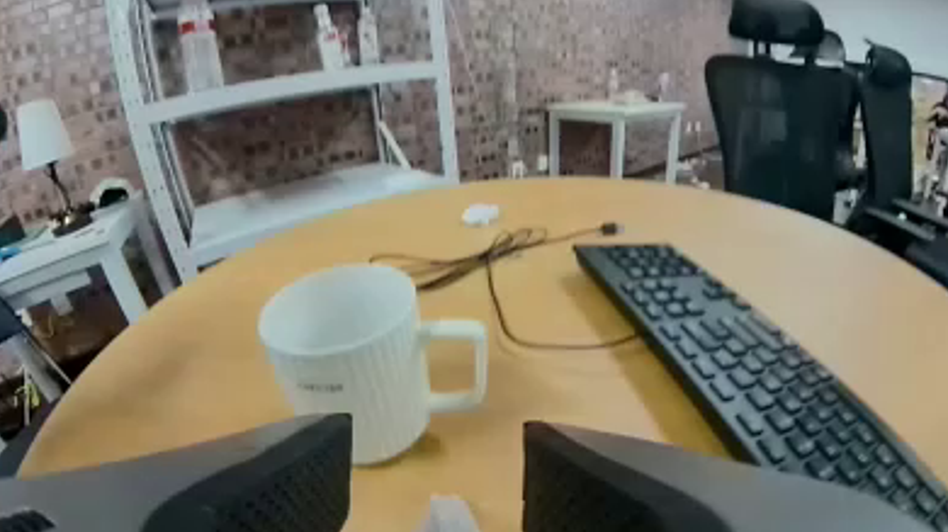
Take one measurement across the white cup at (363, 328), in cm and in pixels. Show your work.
Actual size ≈ 11.1 cm
Endpoints: (328, 271), (425, 428)
Apparent size = √((425 - 328)² + (428 - 271)²) = 185 px
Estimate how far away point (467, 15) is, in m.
1.753
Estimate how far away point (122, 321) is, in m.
1.321
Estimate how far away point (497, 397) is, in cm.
23.9
